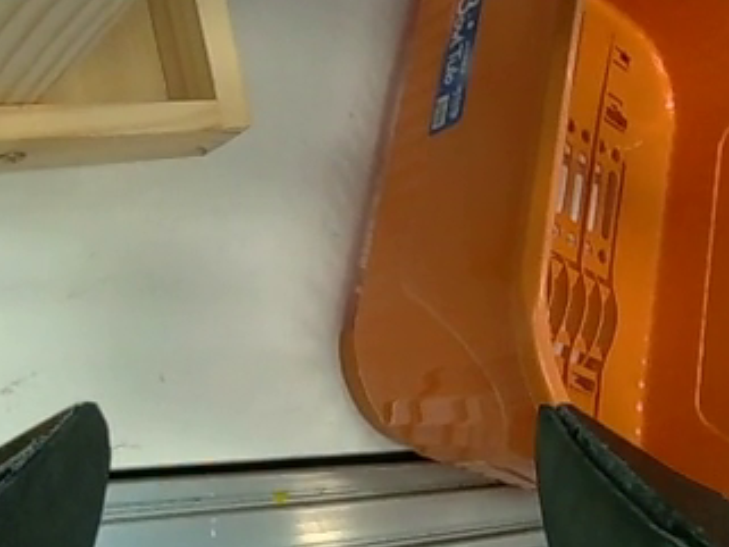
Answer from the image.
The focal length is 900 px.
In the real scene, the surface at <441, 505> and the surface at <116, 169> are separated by 26.3 centimeters, point to point.
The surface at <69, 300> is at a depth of 41.2 centimeters.
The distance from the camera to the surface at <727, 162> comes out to 63.2 centimeters.
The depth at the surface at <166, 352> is 43.6 centimeters.
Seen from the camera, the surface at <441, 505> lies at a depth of 51.9 centimeters.
